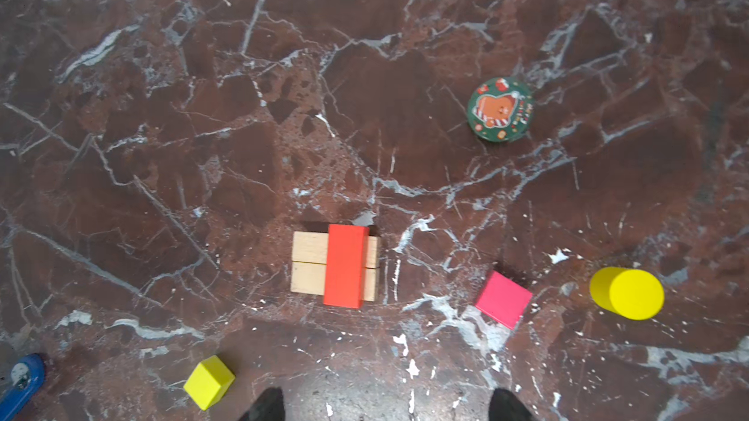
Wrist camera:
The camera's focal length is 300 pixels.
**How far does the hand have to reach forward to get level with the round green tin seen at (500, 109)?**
Approx. 0.192 meters

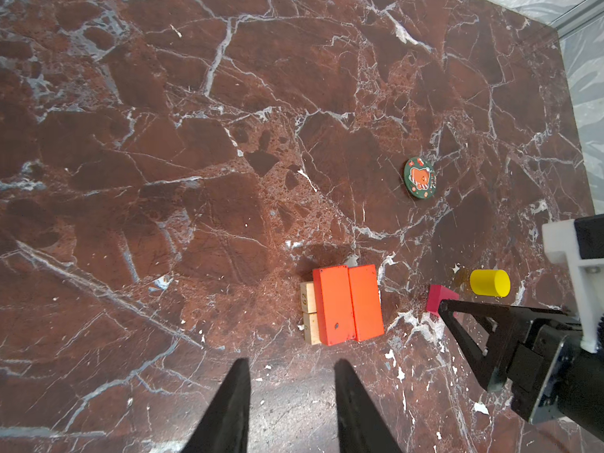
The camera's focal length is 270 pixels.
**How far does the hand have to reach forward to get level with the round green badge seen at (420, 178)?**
Approx. 0.244 meters

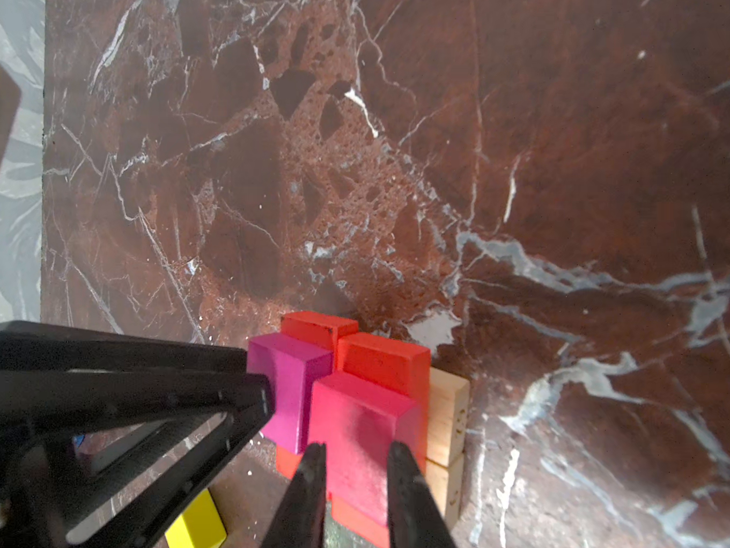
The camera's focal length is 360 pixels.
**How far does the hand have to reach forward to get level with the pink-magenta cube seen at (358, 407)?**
Approx. 0.012 meters

